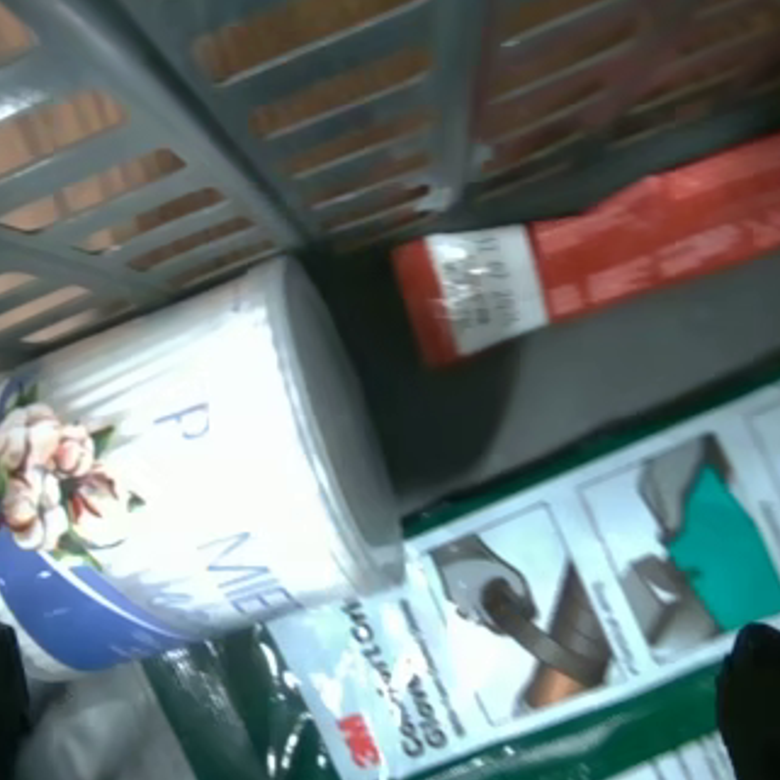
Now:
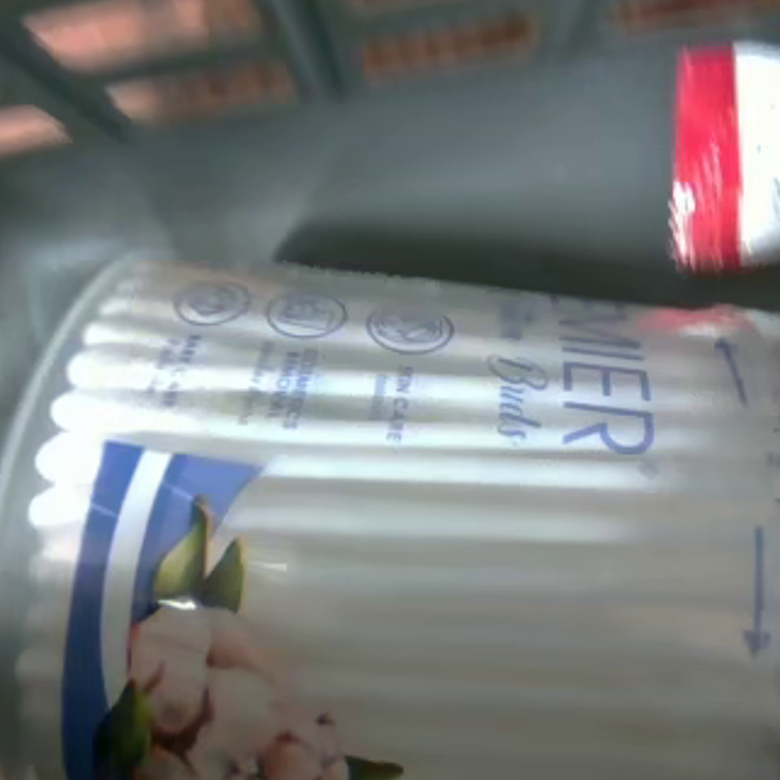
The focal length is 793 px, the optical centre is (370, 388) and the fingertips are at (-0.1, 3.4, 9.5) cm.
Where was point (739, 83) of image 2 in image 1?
[432, 257]
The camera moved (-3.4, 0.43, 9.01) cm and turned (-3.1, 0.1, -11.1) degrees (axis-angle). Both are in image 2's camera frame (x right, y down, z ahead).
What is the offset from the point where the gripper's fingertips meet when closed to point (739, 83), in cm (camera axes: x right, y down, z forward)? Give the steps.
Same point in image 1: (432, 257)
Lens distortion: small
Corrected for the turn = (432, 257) rotated by (3.1, -0.1, 11.1) degrees = (460, 227)
Parallax in x = 460 - 739 = -279 px
Pixels from centre = 460 - 370 = 90 px
Depth = (focal length * move right - pixels from centre * move ahead) / parallax = (793 * (-3.4) - 90 * 9.01) / (-279) = (-2696.2 - 810.9) / (-279) = -3507.1 / (-279) = 12.6 cm
Right of the camera = (x - centre x) * depth / focal length = (739 - 370) * 12.6 / 793 = 5.9 cm
Down from the camera = (y - centre y) * depth / focal length = (83 - 388) * 12.6 / 793 = -4.8 cm
Offset = (right, down, depth) - fingertips = (5.9, -4.8, 12.6) - (-0.1, 3.4, 9.5) = (6.0, -8.2, 3.1) cm
Between the fingers? no
